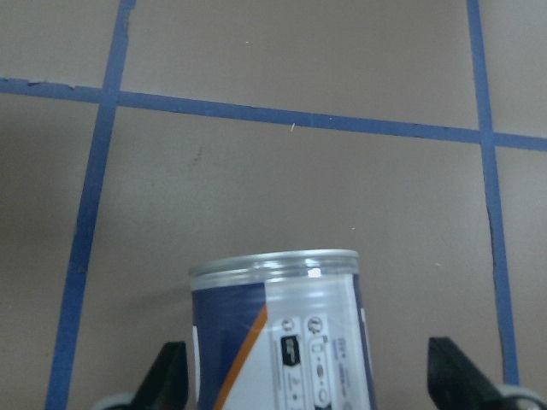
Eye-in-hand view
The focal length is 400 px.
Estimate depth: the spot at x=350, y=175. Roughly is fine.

239 mm

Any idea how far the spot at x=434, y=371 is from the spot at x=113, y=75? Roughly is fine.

226 mm

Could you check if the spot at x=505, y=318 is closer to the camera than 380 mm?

yes

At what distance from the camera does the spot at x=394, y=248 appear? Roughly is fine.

230 mm

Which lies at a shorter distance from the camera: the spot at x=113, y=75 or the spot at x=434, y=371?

the spot at x=434, y=371

